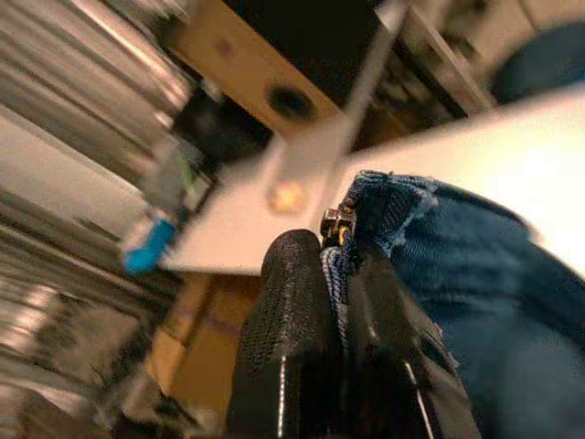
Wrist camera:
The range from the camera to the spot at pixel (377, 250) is 3.1 inches.
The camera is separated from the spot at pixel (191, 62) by 30.9 inches.
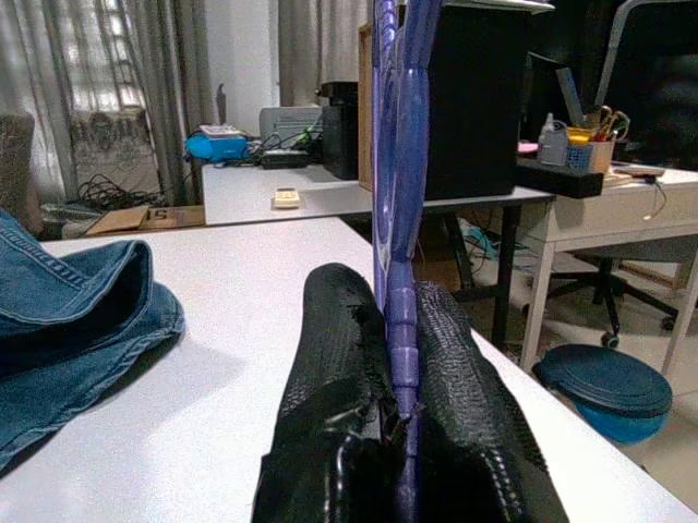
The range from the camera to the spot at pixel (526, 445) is 2.3 inches.
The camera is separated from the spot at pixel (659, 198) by 39.1 inches.
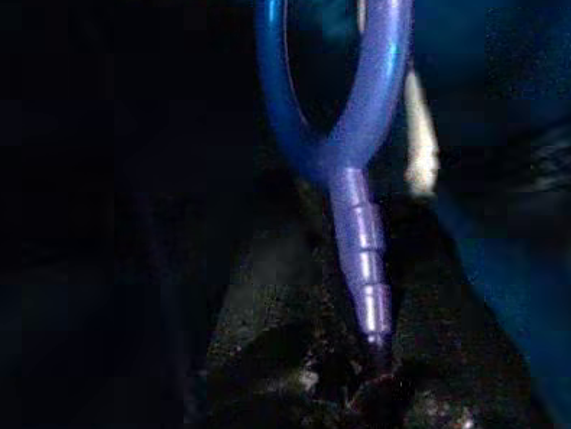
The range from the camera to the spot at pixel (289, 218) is 2.9 inches.
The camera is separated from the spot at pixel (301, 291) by 2.6 inches.
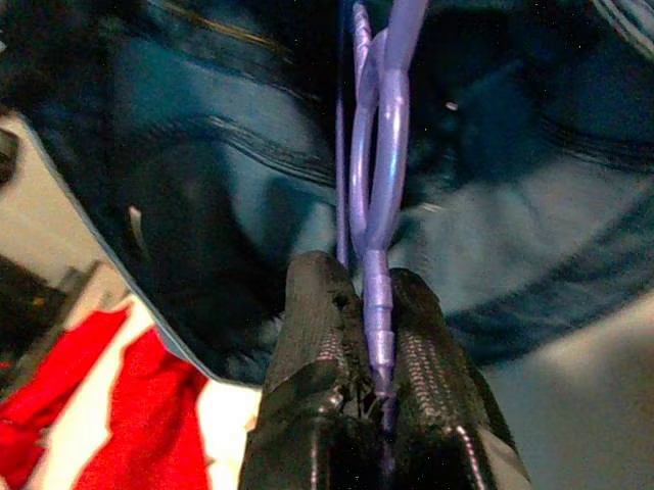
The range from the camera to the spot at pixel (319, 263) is 3.2 inches.
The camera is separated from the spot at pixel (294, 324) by 2.7 inches.
